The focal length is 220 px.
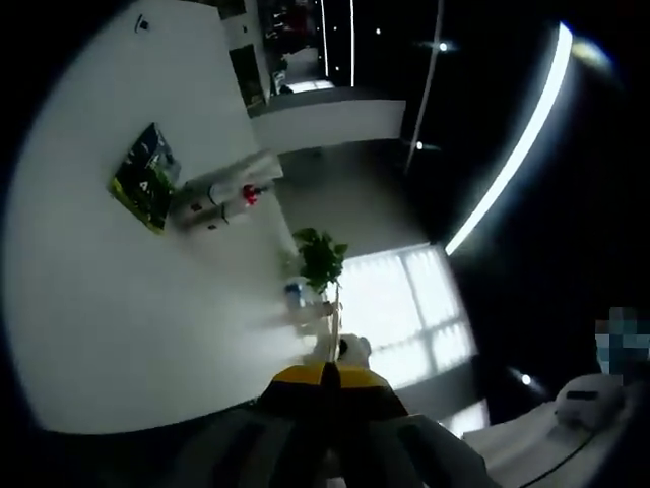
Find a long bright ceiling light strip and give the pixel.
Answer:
(516, 155)

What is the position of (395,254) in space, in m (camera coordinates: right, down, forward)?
(0.809, -0.138, 2.700)

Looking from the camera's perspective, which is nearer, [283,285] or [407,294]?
[283,285]

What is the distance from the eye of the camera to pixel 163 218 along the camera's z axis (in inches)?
9.17

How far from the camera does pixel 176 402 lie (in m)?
0.172

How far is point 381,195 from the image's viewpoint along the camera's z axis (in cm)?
303.0

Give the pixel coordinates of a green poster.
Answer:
[145,174]

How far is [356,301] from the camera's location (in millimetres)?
2480

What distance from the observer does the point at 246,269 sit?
58.3cm

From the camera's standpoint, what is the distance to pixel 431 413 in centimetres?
189.0

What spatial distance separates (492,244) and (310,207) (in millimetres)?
2478

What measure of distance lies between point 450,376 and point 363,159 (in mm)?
3517

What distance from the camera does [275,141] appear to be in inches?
95.47

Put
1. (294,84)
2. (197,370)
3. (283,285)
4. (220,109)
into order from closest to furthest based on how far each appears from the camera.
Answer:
(197,370) < (220,109) < (283,285) < (294,84)

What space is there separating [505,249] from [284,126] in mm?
3063

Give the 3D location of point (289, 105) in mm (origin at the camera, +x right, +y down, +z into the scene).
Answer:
(-536, -1987, 2082)

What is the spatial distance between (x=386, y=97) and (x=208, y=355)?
313.8 cm

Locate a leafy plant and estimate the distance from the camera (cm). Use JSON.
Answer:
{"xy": [320, 254], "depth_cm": 117.4}

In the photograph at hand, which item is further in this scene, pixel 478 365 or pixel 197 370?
pixel 478 365

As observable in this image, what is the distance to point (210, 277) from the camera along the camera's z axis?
368mm
